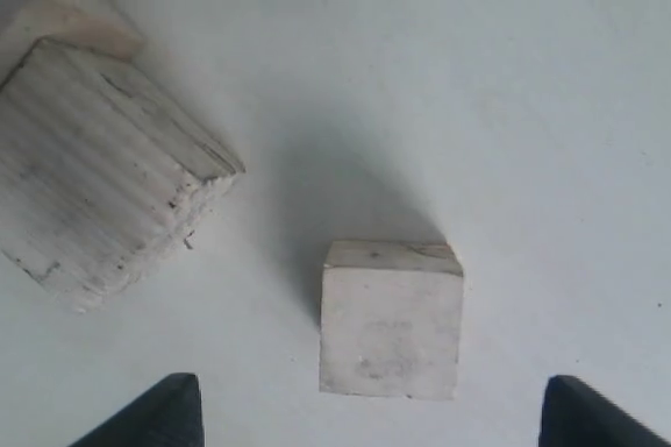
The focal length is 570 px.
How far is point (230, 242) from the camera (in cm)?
19.7
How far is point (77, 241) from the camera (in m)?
0.139
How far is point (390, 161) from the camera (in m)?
0.190
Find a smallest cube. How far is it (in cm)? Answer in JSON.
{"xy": [391, 314], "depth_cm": 15.9}
